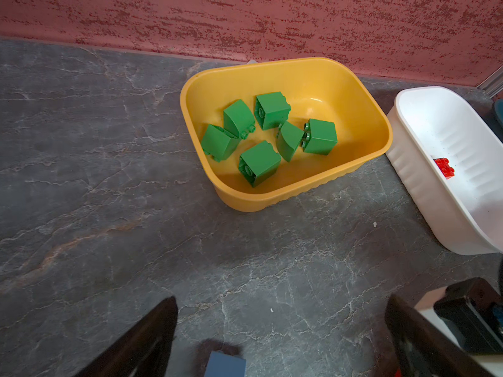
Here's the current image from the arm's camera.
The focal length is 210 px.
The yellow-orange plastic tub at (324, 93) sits 0.325 m from the gripper's fingertips.
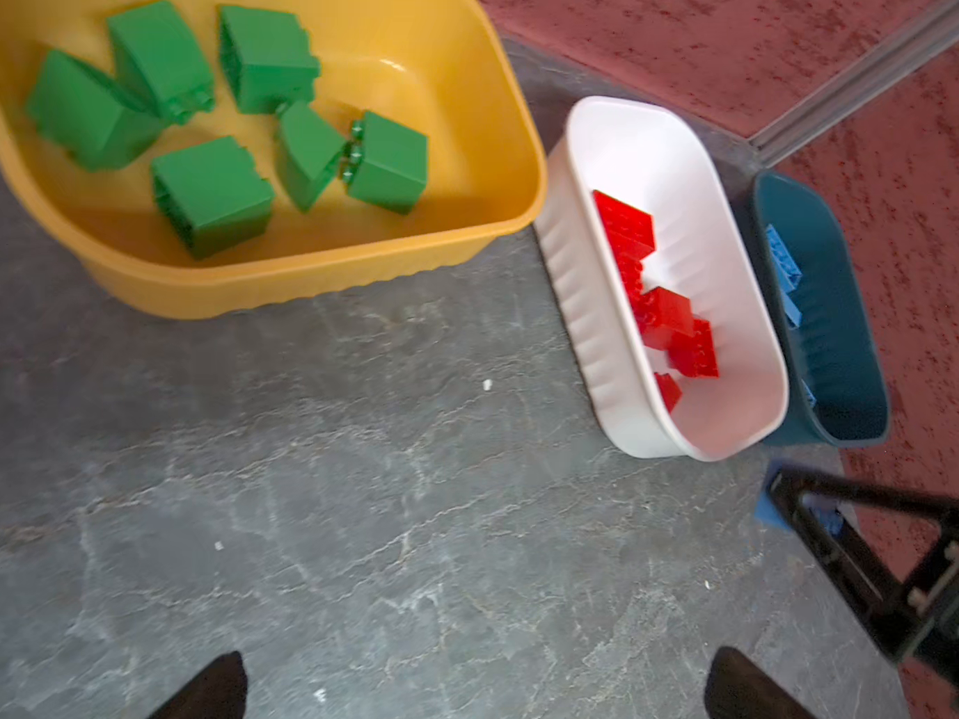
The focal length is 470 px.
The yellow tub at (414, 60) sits 0.345 m from the gripper's fingertips.
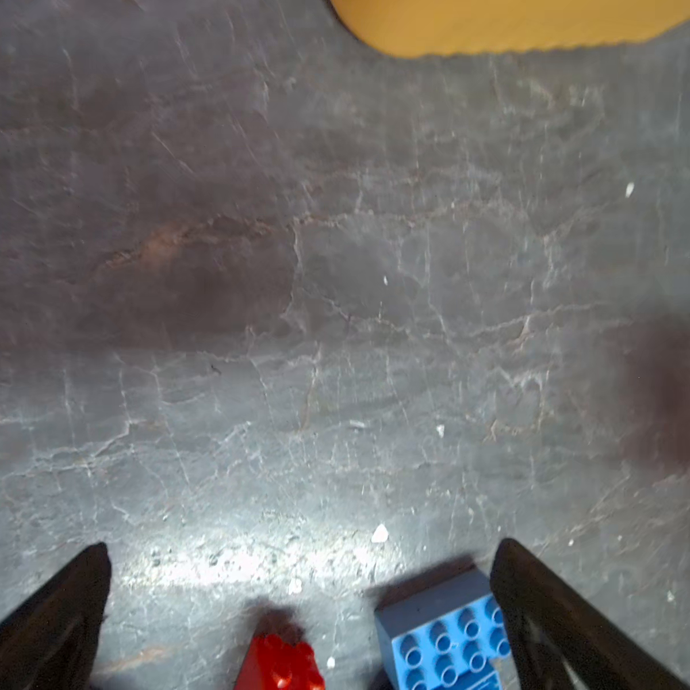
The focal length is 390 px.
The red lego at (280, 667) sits 0.112 m from the gripper's fingertips.
